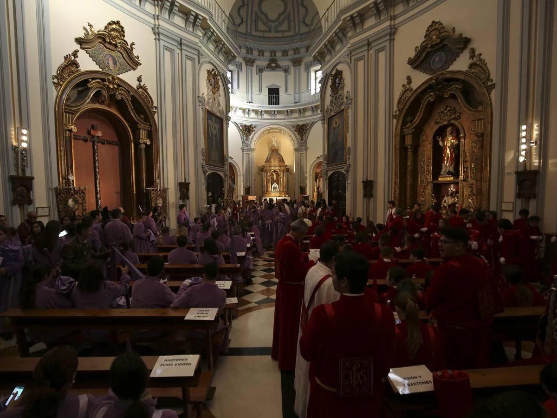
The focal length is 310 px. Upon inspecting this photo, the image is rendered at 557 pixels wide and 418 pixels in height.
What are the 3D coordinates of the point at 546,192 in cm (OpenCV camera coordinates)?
(628, -38, 730)

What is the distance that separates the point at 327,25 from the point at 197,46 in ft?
22.1

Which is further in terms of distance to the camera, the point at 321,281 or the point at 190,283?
the point at 190,283

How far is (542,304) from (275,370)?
336 cm

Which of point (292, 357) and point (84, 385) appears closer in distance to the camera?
point (84, 385)

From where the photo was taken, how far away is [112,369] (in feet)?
4.92

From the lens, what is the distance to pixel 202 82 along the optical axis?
13842 mm

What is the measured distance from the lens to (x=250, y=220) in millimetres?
12338

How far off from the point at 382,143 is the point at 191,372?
11.5 metres

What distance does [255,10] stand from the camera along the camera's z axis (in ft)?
73.6

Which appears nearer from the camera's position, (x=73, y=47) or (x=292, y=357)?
(x=292, y=357)

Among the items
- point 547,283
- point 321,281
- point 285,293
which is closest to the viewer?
point 321,281

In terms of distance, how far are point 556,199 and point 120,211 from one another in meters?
10.2

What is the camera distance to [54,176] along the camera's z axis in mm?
8345

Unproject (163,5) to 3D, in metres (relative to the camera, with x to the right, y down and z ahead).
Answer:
(-4.19, -7.42, 11.37)

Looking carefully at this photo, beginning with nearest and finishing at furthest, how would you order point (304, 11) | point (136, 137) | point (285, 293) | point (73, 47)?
point (285, 293) < point (73, 47) < point (136, 137) < point (304, 11)

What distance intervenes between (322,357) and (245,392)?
208 cm

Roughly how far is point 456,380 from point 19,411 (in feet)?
7.69

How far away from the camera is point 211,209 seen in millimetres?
14528

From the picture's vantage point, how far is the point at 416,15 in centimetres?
1061

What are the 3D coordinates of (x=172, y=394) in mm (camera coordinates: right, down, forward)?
(-890, 1557, 2614)

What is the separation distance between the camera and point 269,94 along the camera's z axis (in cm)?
2356

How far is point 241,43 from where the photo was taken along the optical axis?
22.4 meters
